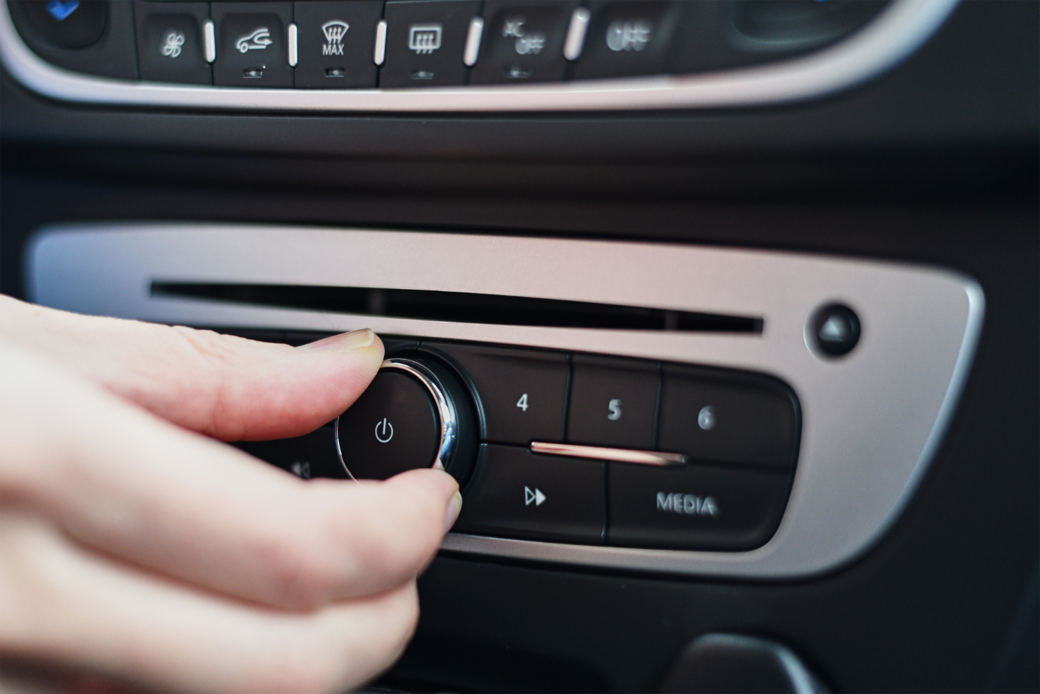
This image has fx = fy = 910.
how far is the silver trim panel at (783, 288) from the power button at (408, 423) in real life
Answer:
7.6 centimetres.
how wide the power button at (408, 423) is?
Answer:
2.6 centimetres.
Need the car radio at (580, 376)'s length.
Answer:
18.3 centimetres.
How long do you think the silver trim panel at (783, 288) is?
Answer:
18.1 centimetres.
